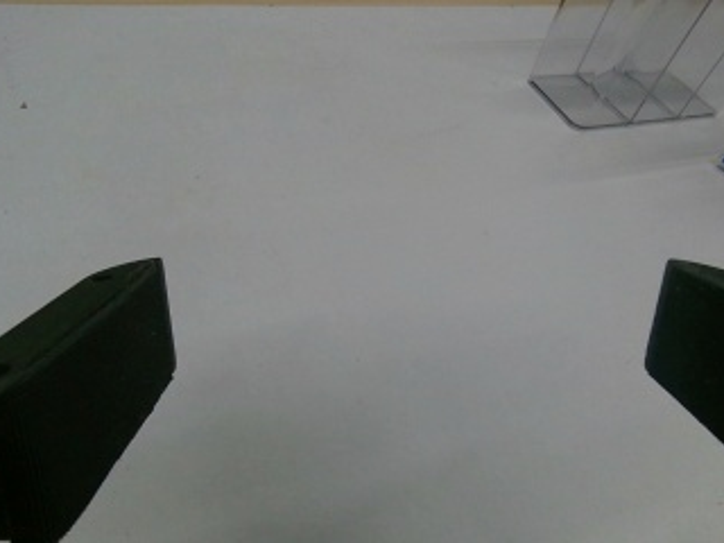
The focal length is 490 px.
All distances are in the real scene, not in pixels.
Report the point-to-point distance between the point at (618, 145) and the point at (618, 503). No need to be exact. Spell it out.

twenty-one centimetres

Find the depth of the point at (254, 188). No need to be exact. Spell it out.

twenty-three centimetres

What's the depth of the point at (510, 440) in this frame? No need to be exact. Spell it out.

seventeen centimetres

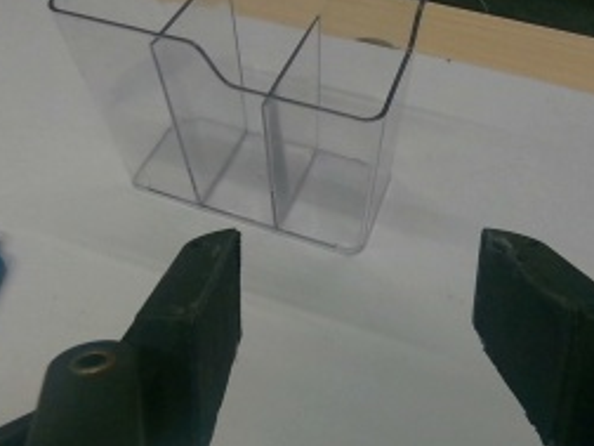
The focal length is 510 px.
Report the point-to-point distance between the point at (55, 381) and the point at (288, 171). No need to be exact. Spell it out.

sixteen centimetres

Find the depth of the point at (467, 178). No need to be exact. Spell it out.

twenty-seven centimetres

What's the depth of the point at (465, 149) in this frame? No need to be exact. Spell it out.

twenty-eight centimetres

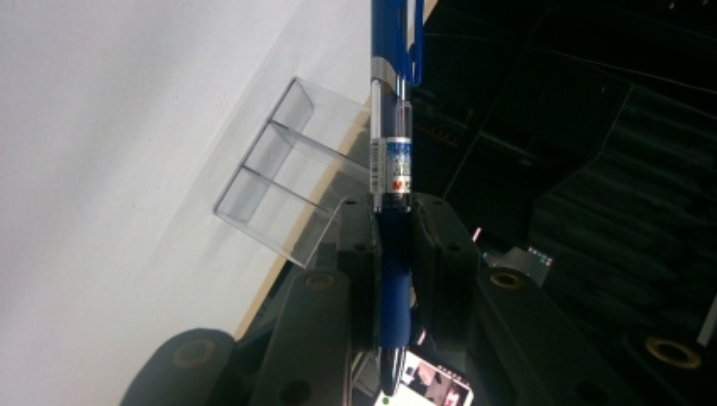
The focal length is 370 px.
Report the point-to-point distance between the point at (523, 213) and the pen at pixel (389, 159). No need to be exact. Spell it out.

two hundred fifty-nine centimetres

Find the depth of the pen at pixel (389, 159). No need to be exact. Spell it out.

nine centimetres

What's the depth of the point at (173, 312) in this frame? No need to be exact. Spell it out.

twenty-nine centimetres

